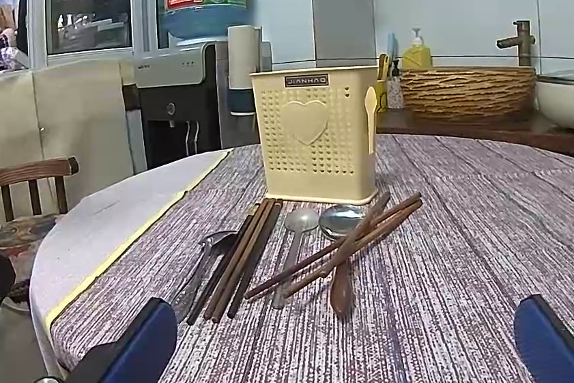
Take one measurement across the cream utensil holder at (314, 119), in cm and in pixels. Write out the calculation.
Actual span ≈ 13.4 cm
Opposite edges: (260, 139), (371, 134)
Span in the image = √((371 − 260)² + (139 − 134)²) = 111 px
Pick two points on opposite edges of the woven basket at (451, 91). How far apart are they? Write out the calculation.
Actual span ≈ 12.3 cm
Opposite edges: (468, 66), (469, 117)
Span in the image = √((469 − 468)² + (117 − 66)²) = 51 px
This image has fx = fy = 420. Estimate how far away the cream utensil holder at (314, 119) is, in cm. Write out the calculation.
Depth = focal length × actual span ÷ span in the image = 420 × 13.4 ÷ 111 = 50.7 cm
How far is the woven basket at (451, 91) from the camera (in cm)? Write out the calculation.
Depth = focal length × actual span ÷ span in the image = 420 × 12.3 ÷ 51 = 101.3 cm
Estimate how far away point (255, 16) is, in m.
1.22
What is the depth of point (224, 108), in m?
1.07
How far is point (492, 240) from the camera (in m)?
0.36
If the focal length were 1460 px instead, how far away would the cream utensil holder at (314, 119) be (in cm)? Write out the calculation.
Depth = focal length × actual span ÷ span in the image = 1460 × 13.4 ÷ 111 = 176.3 cm
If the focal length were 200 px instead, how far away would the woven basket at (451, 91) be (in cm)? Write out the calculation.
Depth = focal length × actual span ÷ span in the image = 200 × 12.3 ÷ 51 = 48.2 cm
